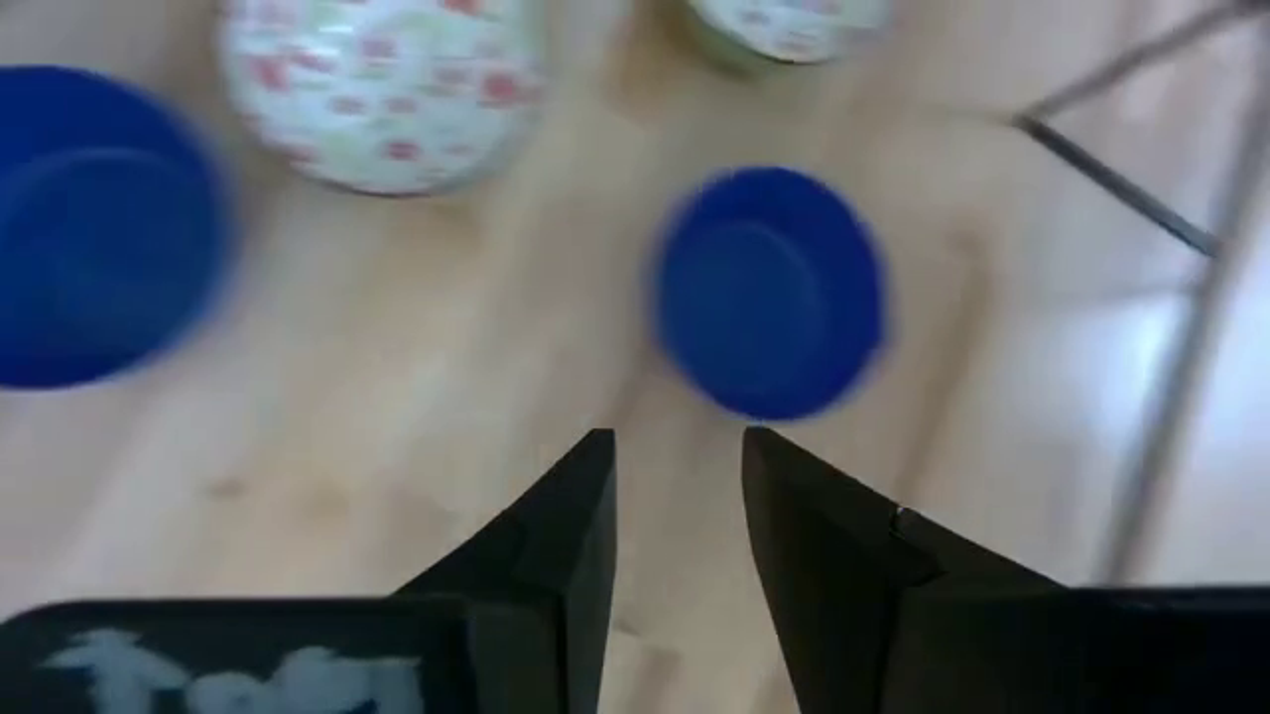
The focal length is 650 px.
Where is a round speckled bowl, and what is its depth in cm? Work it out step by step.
Location: (385, 88)
Opposite edges: (233, 97), (538, 97)
Span in pixels = 538 - 233 = 305 px
Physical span ≈ 12.0 cm
Depth = focal length * physical span / span in pixels = 650 * 12.0 / 305 = 25.6 cm
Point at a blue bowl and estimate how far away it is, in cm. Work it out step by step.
Location: (768, 268)
Opposite edges: (685, 208), (856, 379)
Span in pixels = sqrt((856 - 685)^2 + (379 - 208)^2) = 242 px
Physical span ≈ 11.9 cm
Depth = focal length * physical span / span in pixels = 650 * 11.9 / 242 = 32.0 cm
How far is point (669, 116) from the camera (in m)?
0.34
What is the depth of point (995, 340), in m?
0.38
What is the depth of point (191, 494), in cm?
28.7
